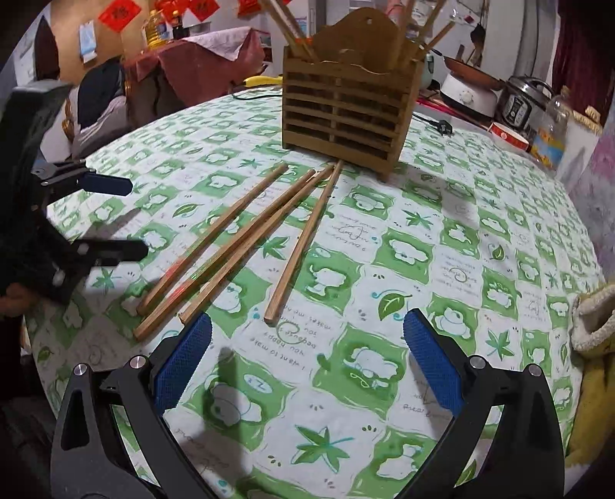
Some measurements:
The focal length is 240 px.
How far off is the spot at (130, 121) from whoever took this picture? Round it. Answer: ~42 in
From where this photo was taken, how far away is the spot at (324, 70)? Round it. Answer: ~8 in
How far does the spot at (293, 234) lie from the point of view of this shot? Round it. Answer: ~7 in
Work out how far the spot at (384, 237) is from the camera's viewpoint. Round it. Answer: ~7 in
Which one is farther, camera-wise: the spot at (112, 186) or the spot at (301, 394)? Answer: the spot at (112, 186)
